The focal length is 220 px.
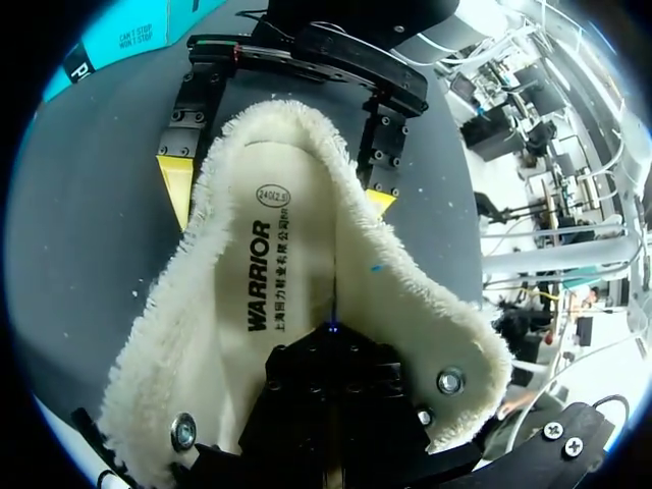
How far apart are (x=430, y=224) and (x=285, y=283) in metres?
0.146

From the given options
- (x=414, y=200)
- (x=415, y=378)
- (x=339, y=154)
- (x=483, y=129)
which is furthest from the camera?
(x=483, y=129)

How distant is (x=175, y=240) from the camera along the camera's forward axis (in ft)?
0.316

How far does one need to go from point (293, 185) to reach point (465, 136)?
2210 millimetres

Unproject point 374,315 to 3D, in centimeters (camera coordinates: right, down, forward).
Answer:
(1.8, 2.7, 8.7)

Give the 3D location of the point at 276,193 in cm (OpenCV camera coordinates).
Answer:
(-2.6, -2.7, 9.8)

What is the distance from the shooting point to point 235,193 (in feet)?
0.292

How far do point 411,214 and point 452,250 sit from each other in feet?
0.223

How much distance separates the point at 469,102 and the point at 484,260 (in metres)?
1.621

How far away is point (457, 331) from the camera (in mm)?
51

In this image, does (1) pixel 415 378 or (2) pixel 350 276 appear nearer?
(1) pixel 415 378

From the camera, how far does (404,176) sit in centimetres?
17.6

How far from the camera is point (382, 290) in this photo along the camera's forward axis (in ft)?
0.262

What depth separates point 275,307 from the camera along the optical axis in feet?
0.311

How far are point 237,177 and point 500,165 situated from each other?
3.423 meters

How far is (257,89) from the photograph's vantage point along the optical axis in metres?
0.125

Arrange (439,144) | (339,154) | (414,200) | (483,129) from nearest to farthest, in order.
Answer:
(339,154)
(414,200)
(439,144)
(483,129)

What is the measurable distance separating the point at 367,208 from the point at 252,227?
0.169 feet

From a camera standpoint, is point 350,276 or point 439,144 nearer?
point 350,276

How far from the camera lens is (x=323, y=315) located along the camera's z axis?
10.6 cm

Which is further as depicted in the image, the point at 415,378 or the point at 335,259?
the point at 335,259

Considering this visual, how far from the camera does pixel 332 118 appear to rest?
15.1cm

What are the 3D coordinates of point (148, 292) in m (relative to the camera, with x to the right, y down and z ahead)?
(-0.102, 0.023, 0.085)
